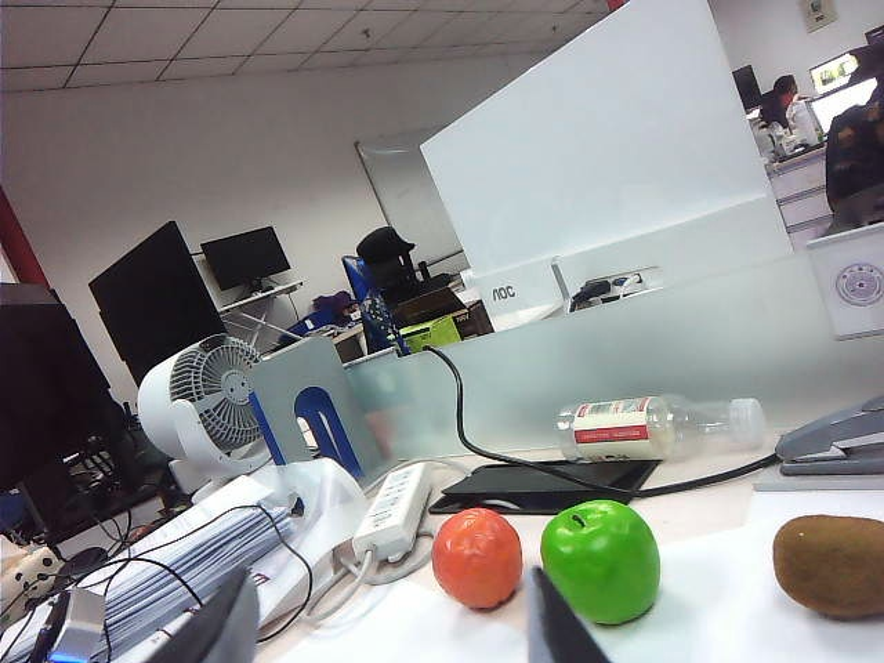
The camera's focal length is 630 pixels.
<question>How far in the gripper's pointing direction does the kiwi lie beyond the fingertips? Roughly is fine.</question>
<answer>That'd be 7 inches.</answer>
<question>Would you need to slide right to line up with the kiwi?</question>
<answer>Yes.</answer>
